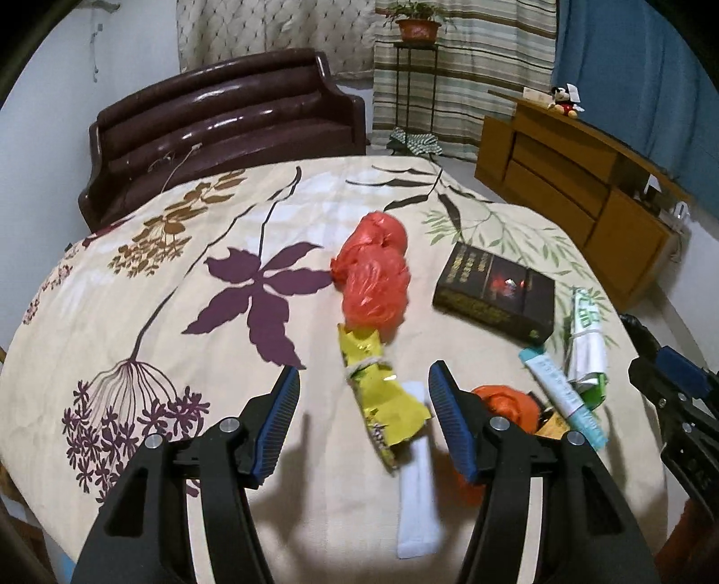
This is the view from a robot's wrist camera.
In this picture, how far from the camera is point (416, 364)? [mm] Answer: About 163 mm
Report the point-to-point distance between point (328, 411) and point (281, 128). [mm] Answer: About 1933 mm
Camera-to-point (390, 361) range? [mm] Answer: About 164 mm
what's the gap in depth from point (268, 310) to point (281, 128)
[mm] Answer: About 1347 mm
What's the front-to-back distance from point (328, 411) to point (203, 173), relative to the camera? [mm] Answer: About 1066 mm
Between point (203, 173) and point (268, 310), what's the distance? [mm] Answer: About 1484 mm
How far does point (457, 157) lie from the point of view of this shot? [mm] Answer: About 1954 mm
